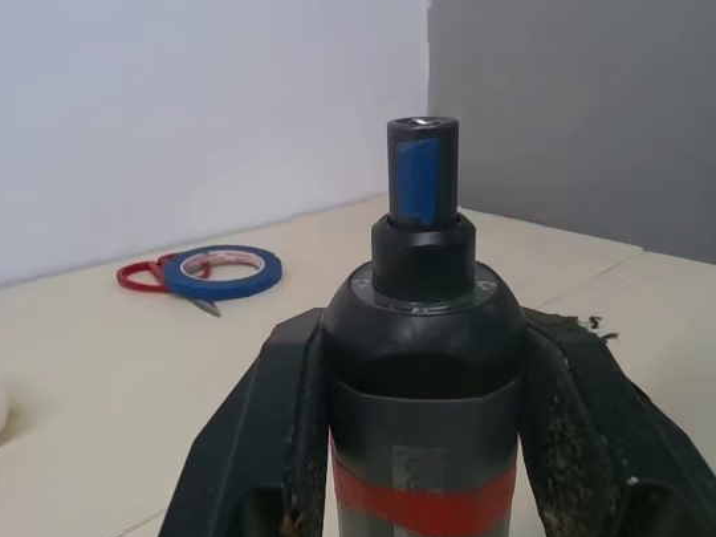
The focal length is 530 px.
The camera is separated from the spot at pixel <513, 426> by 8.3 cm.
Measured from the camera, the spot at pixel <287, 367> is 7.4 cm away.
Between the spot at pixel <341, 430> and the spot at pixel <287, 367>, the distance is 1.7 cm.
